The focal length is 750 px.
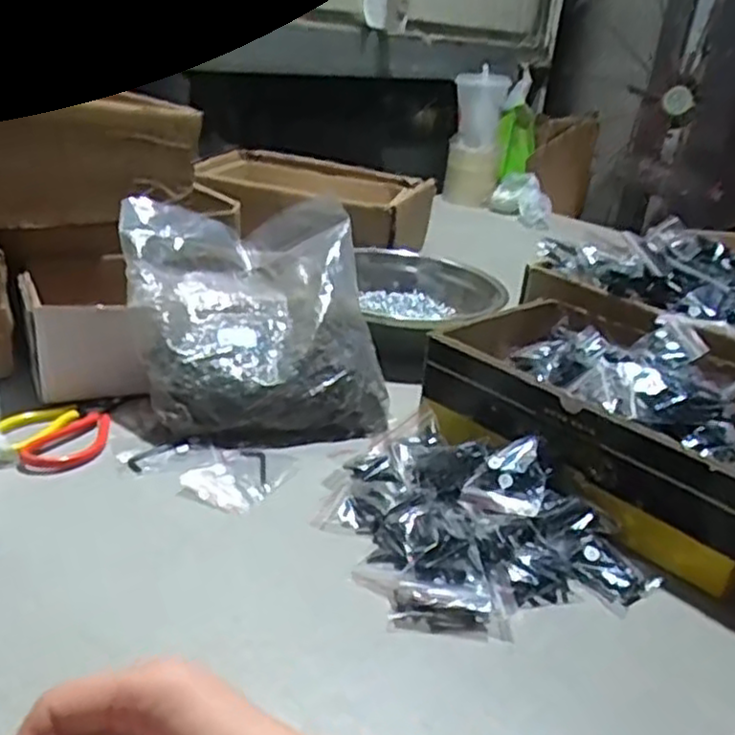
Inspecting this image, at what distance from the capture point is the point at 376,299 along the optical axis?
3.246 feet

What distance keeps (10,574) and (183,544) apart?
11.1 centimetres

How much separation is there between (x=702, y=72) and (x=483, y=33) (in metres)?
1.03

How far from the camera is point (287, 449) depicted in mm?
663

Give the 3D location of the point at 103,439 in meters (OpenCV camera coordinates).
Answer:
(-0.229, 0.063, 0.654)

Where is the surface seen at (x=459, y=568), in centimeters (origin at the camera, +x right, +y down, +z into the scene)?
(6.2, 13.5, 50.4)

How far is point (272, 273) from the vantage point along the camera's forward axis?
79.6cm

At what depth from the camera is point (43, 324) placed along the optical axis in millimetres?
658

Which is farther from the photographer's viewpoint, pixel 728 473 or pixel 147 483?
pixel 147 483

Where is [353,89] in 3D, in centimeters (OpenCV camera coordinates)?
(-3.5, -70.9, 192.5)

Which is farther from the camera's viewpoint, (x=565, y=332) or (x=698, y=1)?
(x=698, y=1)

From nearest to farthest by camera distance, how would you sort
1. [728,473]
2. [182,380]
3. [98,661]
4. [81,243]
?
[98,661]
[728,473]
[182,380]
[81,243]

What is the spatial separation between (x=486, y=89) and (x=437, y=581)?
4.098ft

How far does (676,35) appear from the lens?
2.37m

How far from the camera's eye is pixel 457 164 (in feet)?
5.25

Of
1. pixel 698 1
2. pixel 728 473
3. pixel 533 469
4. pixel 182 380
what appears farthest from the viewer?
pixel 698 1

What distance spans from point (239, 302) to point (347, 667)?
0.37m

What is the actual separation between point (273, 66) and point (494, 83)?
44.1cm

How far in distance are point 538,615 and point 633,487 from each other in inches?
6.29

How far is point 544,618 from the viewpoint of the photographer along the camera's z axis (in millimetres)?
504

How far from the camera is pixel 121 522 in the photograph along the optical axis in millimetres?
548

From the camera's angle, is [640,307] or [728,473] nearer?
[728,473]

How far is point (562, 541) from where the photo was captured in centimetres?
55.1
